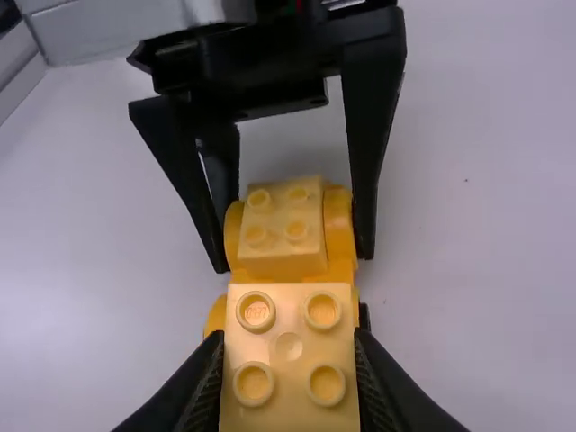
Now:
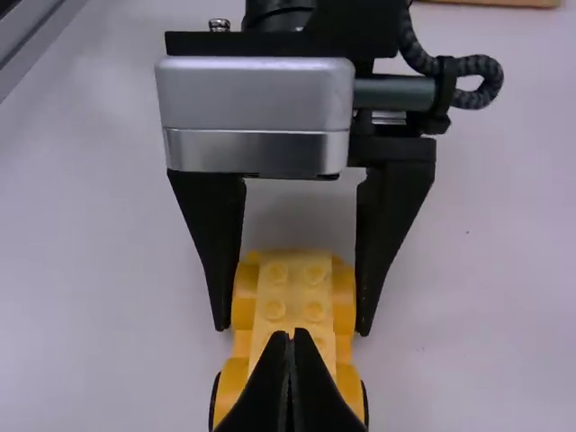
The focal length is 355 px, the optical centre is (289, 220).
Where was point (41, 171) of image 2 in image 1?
[61, 138]
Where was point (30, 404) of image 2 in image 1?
[19, 331]
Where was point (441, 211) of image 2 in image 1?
[443, 157]
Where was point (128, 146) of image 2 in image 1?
hidden
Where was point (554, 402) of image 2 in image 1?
[552, 371]
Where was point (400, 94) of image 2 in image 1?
out of view
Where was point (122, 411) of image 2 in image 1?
[88, 343]
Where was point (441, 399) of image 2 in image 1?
[405, 357]
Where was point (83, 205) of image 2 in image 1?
[89, 165]
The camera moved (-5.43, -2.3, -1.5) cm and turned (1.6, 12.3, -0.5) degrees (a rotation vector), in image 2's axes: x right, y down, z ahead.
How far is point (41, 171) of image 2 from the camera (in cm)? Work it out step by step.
Same point in image 1: (61, 138)
Lens distortion: small
With the camera's turn undone = (61, 138) rotated by (-1.6, -12.3, 0.5) degrees = (-63, 131)
Shift in x = -63 - 41 = -104 px
Pixels from centre = -63 - 289 = -352 px
Depth = (focal length * move right - pixels from centre * move ahead) / shift = (355 * (-5.43) - (-352) * (-1.5)) / (-104) = (-1927.65 - 528) / (-104) = -2455.65 / (-104) = 23.6 cm
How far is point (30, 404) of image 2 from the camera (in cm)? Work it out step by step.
Same point in image 1: (19, 331)
Lens distortion: small
With the camera's turn undone = (19, 331) rotated by (-1.6, -12.3, 0.5) degrees = (-133, 366)
Shift in x = -133 - 30 = -163 px
Pixels from centre = -133 - 289 = -422 px
Depth = (focal length * move right - pixels from centre * move ahead) / shift = (355 * (-5.43) - (-422) * (-1.5)) / (-163) = (-1927.65 - 633) / (-163) = -2560.65 / (-163) = 15.7 cm
